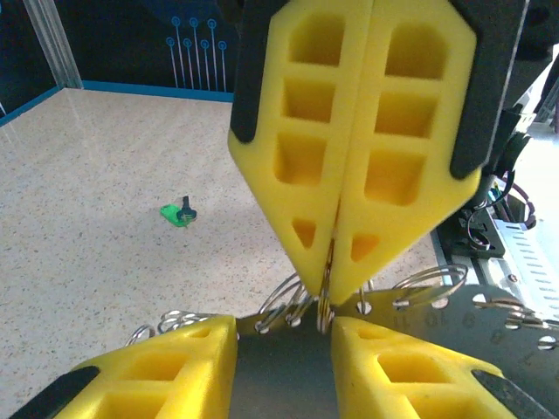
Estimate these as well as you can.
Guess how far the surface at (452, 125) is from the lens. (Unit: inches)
2.5in.

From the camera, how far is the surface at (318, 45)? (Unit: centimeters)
7.1cm.

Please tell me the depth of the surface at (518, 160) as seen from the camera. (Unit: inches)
14.4in.

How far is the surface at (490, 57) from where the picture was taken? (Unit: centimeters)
6.0cm.

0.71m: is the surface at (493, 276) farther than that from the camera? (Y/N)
N.

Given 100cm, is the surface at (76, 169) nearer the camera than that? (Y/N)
Y.

